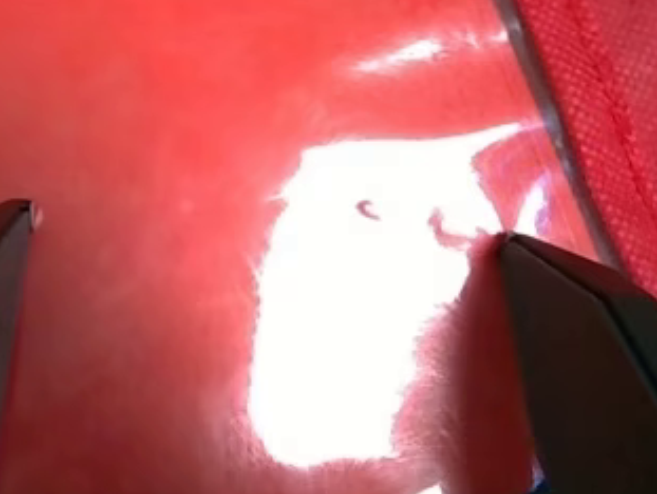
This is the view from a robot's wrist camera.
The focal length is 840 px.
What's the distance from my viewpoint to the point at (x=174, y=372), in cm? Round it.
Its depth is about 15 cm.
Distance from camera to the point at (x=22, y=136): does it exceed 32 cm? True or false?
False.
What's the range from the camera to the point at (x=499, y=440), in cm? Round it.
I'd say 15 cm.
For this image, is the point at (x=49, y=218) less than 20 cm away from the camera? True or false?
True.
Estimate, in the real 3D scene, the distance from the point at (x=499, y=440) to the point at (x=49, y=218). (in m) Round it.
approx 0.09 m
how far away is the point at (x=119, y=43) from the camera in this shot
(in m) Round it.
0.15 m.
